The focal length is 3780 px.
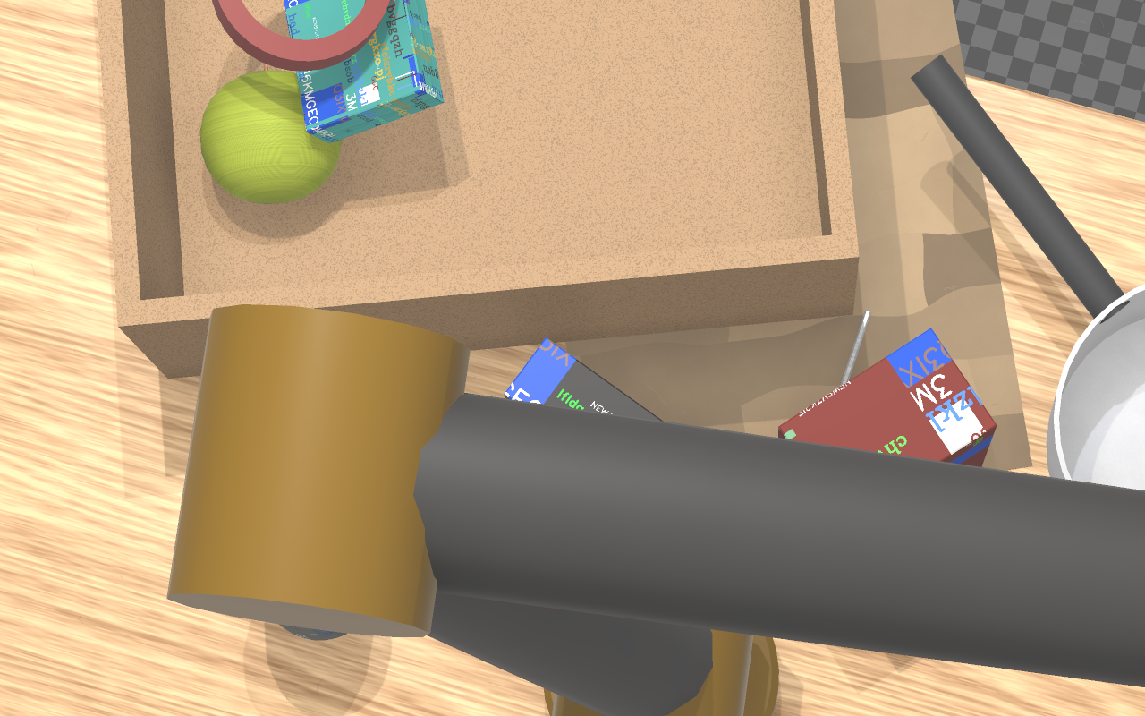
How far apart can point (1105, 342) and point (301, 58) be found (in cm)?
48.9

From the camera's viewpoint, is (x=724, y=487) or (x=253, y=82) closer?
(x=724, y=487)

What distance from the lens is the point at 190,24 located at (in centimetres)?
223.4

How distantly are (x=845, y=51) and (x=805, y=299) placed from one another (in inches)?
6.81

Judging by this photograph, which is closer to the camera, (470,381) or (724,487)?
(724,487)

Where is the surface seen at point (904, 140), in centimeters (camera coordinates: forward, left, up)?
(220.2, -19.4, 12.7)

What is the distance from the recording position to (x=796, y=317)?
2178mm

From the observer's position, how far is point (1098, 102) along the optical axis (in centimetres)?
313.2

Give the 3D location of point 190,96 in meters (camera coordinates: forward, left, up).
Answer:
(2.226, 0.225, 0.154)

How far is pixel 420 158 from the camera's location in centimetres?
221.2

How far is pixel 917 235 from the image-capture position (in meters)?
2.19

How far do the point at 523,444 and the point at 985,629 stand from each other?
0.640 ft

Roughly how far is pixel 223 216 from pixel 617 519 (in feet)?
2.73

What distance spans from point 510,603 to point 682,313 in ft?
1.80

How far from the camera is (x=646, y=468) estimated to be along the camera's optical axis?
1432 millimetres

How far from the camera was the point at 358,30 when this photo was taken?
2.09 m

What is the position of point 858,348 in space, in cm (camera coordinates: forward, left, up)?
(218.0, -16.5, 0.5)

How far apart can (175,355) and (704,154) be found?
33.1 centimetres

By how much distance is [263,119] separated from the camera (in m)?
2.14

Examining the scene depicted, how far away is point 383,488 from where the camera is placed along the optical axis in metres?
1.40
